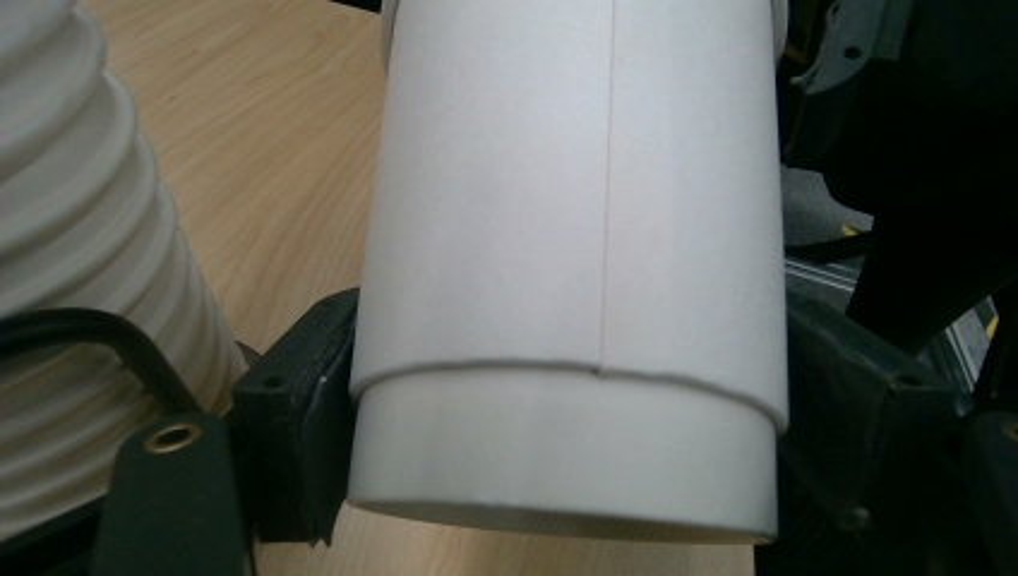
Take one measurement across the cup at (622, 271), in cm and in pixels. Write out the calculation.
Actual span ≈ 6.0 cm
Edge pixels: (363, 271), (783, 271)
Span in the image = 783 - 363 = 420 px
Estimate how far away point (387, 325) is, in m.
0.07
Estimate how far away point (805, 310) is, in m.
0.09
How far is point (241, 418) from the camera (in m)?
0.07
